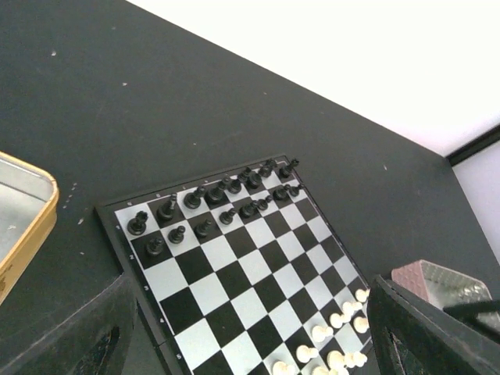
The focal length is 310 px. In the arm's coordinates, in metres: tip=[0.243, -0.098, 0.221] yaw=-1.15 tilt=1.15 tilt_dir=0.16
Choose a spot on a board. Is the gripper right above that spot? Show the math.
Board: at (233, 298)
Going straight down, the gripper lands at: (122, 364)
Gap right in the image ~ 0.090 m
Gap up in the image ~ 0.063 m
Image right, in the arm's axes = (cos(yaw), sin(yaw)) = (cos(-1.15), sin(-1.15)) = (0.408, -0.913)
Image up, in the arm's axes = (-sin(yaw), cos(yaw)) = (0.913, 0.408)
Move = gap right * image right + gap up * image up = 0.090 * (0.408, -0.913) + 0.063 * (0.913, 0.408) = (0.094, -0.056) m
New position = tip + move = (0.243, -0.098) + (0.094, -0.056) = (0.337, -0.154) m
Distance to move = sqrt(0.094**2 + (-0.056)**2) = 0.109 m
Lined up (within 0.02 m)? 0.109 >= 0.02, so no
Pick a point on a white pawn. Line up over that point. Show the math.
White pawn: at (305, 353)
Going straight down, the gripper lands at: (122, 364)
Gap right in the image ~ 0.169 m
Gap up in the image ~ 0.018 m
Image right, in the arm's axes = (cos(yaw), sin(yaw)) = (cos(-1.15), sin(-1.15)) = (0.408, -0.913)
Image up, in the arm's axes = (-sin(yaw), cos(yaw)) = (0.913, 0.408)
Move = gap right * image right + gap up * image up = 0.169 * (0.408, -0.913) + 0.018 * (0.913, 0.408) = (0.085, -0.147) m
New position = tip + move = (0.243, -0.098) + (0.085, -0.147) = (0.328, -0.245) m
Distance to move = sqrt(0.085**2 + (-0.147)**2) = 0.170 m
Lined up to begin with (within 0.02 m)? 0.170 >= 0.02, so no
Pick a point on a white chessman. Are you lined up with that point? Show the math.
White chessman: at (362, 326)
Going straight down, the gripper lands at: (122, 364)
Gap right in the image ~ 0.259 m
Gap up in the image ~ 0.054 m
Image right, in the arm's axes = (cos(yaw), sin(yaw)) = (cos(-1.15), sin(-1.15)) = (0.408, -0.913)
Image up, in the arm's axes = (-sin(yaw), cos(yaw)) = (0.913, 0.408)
Move = gap right * image right + gap up * image up = 0.259 * (0.408, -0.913) + 0.054 * (0.913, 0.408) = (0.155, -0.214) m
New position = tip + move = (0.243, -0.098) + (0.155, -0.214) = (0.398, -0.312) m
Distance to move = sqrt(0.155**2 + (-0.214)**2) = 0.264 m
Lined up (within 0.02 m)? 0.264 >= 0.02, so no
